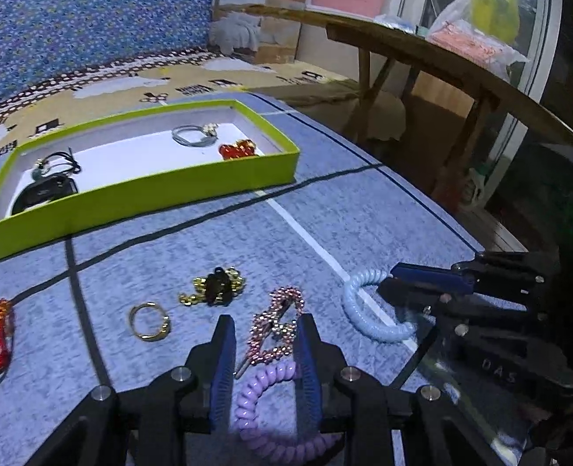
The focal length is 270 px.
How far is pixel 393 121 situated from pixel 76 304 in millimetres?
1181

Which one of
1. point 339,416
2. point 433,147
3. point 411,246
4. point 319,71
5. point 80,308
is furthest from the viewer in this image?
point 319,71

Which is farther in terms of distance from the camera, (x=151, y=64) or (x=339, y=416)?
(x=151, y=64)

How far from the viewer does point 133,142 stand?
0.828 ft

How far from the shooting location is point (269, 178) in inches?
8.82

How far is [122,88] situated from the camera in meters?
0.66

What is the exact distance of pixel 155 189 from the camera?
171mm

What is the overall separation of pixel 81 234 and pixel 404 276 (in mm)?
226

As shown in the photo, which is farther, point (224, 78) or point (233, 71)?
point (233, 71)

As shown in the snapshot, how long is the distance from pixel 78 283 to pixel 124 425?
109mm

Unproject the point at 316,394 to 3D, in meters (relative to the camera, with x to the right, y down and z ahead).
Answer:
(0.010, 0.049, 0.072)

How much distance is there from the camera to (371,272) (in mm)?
176

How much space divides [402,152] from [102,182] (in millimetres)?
1253

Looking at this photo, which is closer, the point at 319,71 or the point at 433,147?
the point at 433,147

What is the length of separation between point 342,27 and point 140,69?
90.5cm

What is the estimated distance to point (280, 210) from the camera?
8.28 inches

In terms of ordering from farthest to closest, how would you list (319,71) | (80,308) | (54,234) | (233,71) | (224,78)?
(319,71) → (233,71) → (224,78) → (54,234) → (80,308)

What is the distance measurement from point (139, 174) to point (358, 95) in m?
0.85

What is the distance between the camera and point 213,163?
0.606 ft

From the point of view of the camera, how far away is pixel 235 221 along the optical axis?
19.1 cm

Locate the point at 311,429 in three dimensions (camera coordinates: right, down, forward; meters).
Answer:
(0.014, 0.090, 0.101)

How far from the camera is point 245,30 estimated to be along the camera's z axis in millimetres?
1025

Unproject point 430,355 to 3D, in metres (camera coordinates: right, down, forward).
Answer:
(0.092, 0.074, 0.140)
